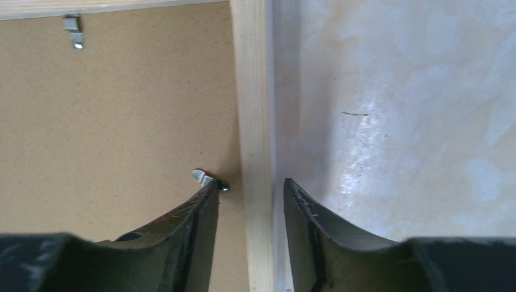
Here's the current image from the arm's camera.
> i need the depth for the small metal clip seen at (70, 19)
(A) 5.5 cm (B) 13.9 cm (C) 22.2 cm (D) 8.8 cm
(B) 13.9 cm
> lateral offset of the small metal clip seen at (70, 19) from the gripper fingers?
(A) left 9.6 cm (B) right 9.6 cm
(A) left 9.6 cm
